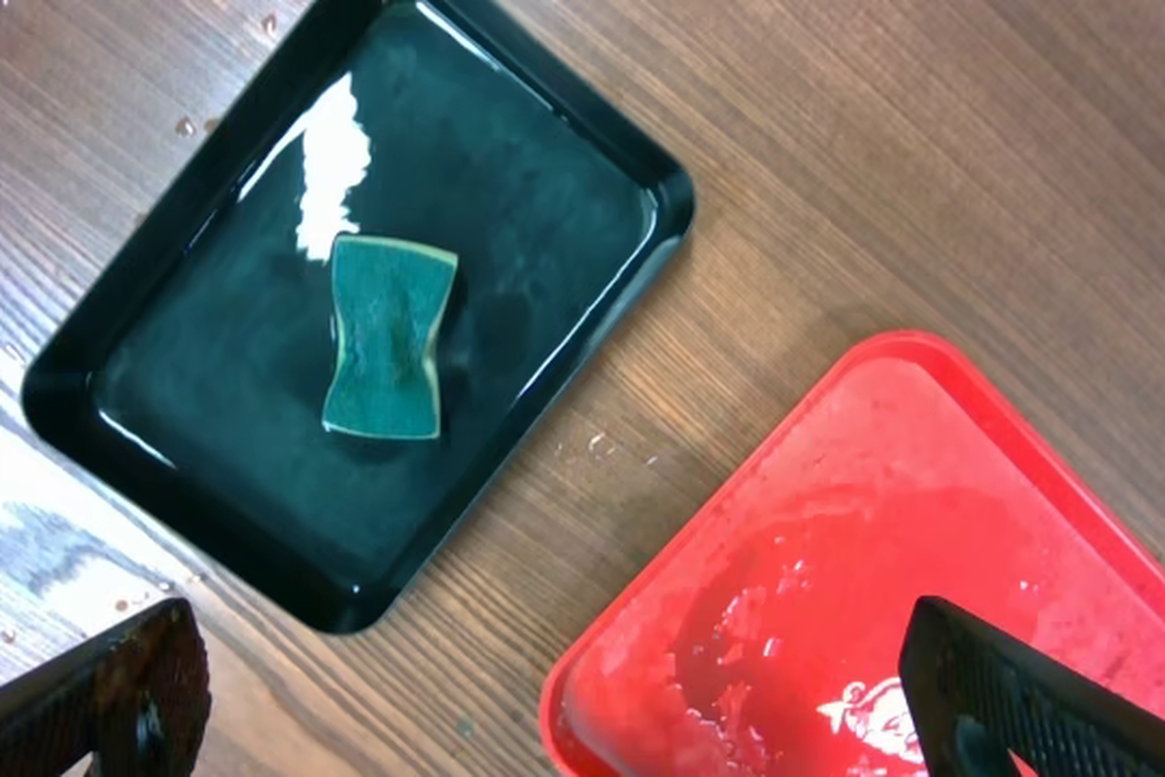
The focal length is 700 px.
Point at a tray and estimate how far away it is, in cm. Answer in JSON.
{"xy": [413, 130], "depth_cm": 33.8}
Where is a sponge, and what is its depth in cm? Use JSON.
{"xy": [393, 273], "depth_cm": 31.3}
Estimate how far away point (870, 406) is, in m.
0.37
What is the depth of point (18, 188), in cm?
32.5
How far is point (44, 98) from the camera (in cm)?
32.2
